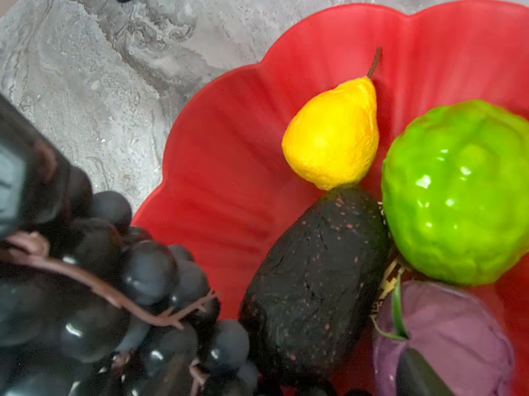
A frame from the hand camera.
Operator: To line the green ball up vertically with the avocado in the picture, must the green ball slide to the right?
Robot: no
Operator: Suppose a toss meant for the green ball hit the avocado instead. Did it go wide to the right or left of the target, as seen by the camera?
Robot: left
